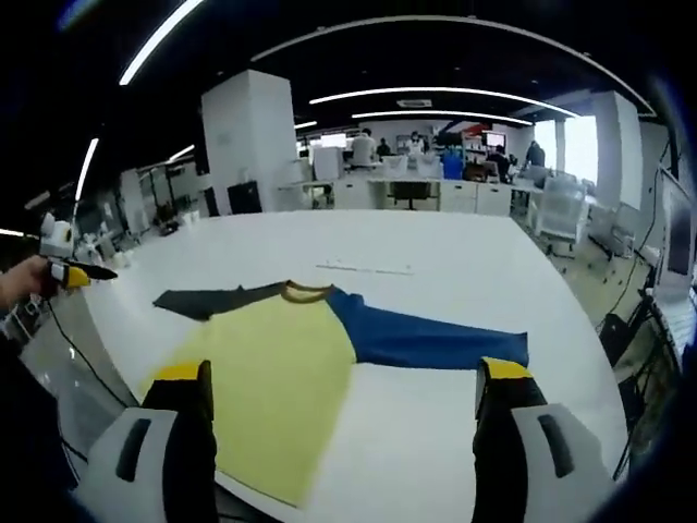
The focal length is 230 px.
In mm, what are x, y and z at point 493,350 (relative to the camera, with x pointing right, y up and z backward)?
(250, -147, -305)

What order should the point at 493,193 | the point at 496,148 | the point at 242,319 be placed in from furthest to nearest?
the point at 496,148 → the point at 493,193 → the point at 242,319

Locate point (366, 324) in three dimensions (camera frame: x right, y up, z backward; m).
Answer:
(0.041, -0.114, -0.413)

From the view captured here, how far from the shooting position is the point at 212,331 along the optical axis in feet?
1.378

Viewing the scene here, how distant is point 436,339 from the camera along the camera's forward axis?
1.170 ft

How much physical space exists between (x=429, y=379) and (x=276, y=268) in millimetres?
525

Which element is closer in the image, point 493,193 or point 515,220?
point 493,193

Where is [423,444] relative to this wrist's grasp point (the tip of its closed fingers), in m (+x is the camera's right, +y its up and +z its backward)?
(0.084, -0.164, -0.074)

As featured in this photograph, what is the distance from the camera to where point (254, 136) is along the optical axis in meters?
2.487

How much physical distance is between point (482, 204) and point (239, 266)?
88.32 inches

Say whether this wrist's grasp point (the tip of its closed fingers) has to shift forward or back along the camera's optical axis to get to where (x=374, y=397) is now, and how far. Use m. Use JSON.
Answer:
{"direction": "forward", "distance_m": 0.152}

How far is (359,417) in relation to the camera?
0.251m

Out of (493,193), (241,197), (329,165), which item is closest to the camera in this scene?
(493,193)

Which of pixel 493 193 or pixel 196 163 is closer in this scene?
pixel 493 193

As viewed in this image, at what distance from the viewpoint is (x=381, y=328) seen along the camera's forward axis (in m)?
0.397

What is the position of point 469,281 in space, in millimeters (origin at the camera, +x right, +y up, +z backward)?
(303, -47, -496)

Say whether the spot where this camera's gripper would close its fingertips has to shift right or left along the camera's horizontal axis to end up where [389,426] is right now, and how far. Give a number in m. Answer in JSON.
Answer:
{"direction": "right", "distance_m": 0.046}

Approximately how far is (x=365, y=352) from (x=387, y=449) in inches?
6.58

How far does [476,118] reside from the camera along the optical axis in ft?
15.700

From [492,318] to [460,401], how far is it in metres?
0.201

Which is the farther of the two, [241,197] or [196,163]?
[196,163]

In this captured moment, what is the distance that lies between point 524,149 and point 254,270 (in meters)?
6.879

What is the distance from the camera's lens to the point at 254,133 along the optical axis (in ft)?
8.109

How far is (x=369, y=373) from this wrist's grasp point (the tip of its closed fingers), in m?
0.224

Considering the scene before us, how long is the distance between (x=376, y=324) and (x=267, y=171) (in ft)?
9.714

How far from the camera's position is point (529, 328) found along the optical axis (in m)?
0.323

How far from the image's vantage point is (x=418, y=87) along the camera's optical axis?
359.1 centimetres
